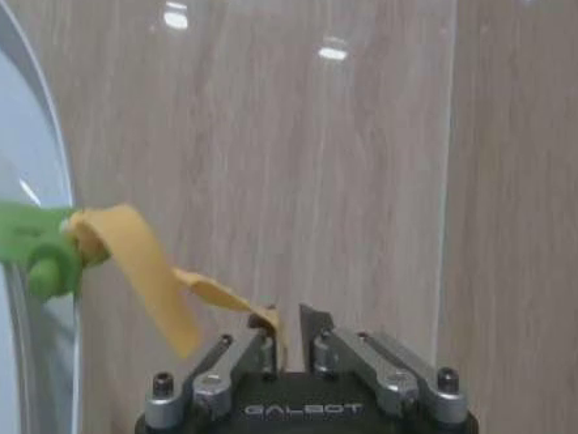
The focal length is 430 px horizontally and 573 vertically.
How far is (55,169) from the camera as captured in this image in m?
0.204

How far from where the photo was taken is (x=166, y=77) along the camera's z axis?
475 millimetres

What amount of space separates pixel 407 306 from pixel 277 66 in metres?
0.250

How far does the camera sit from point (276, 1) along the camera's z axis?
0.499 m

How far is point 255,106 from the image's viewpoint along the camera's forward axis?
0.482 m

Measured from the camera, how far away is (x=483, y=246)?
0.458 metres

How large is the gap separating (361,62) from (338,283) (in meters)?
0.197

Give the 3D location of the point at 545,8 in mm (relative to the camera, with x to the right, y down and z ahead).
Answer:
(237, -144, 390)

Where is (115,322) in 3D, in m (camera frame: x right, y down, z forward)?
(-0.191, 0.087, 0.466)

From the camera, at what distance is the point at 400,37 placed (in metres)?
0.509

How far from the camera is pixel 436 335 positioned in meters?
0.469

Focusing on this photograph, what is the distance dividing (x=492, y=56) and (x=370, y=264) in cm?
21.7

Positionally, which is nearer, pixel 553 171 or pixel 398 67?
pixel 553 171

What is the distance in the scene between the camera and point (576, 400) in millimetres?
324

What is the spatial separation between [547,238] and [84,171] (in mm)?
456

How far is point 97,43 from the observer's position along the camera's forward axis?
46.9 centimetres

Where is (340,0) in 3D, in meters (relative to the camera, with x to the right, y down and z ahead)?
(0.063, -0.197, 0.508)

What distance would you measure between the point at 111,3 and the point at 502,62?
435 millimetres

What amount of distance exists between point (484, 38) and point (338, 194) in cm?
21.7
